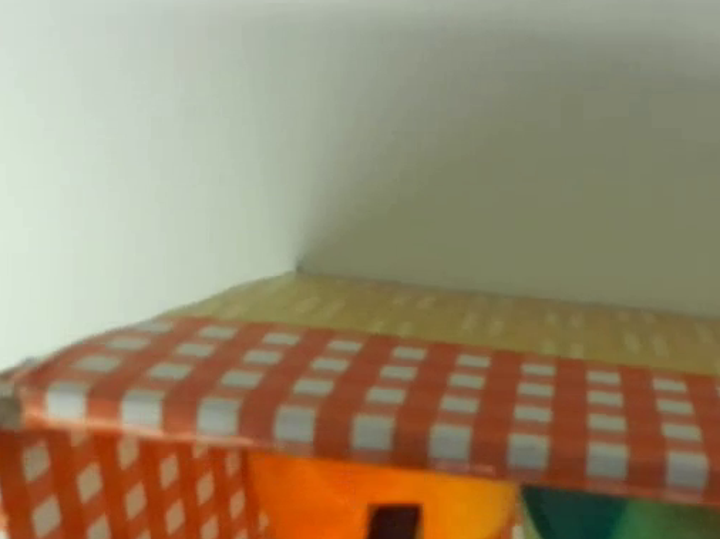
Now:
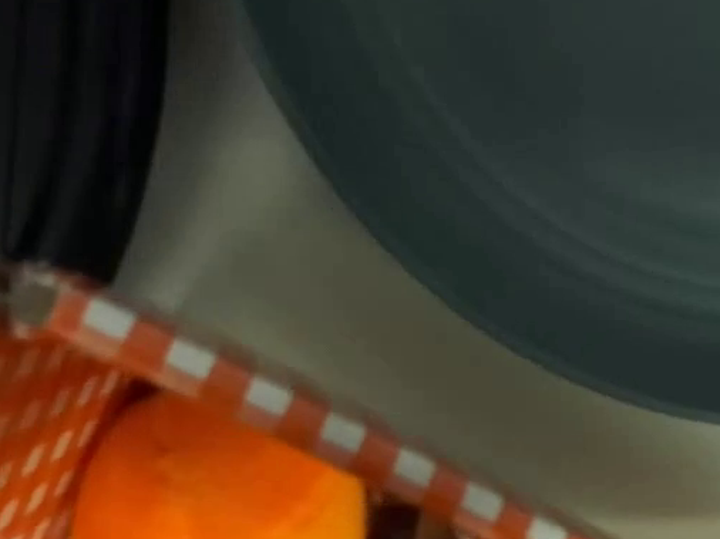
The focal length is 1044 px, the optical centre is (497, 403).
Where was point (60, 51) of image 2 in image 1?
out of view
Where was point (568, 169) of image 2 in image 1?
out of view
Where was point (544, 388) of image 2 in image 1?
out of view
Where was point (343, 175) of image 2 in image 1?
out of view
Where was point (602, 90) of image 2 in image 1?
out of view
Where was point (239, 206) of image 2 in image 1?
out of view
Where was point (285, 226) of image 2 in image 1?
out of view
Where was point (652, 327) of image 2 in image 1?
out of view
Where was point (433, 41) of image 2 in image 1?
out of view
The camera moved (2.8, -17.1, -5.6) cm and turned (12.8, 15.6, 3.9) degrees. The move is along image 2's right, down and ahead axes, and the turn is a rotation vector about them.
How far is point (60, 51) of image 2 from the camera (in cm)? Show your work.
Match in image 1: out of view, so can't triangulate
Estimated depth ≈ 19.7 cm
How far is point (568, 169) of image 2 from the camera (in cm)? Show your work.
Match in image 1: out of view, so can't triangulate
Estimated depth ≈ 21.8 cm
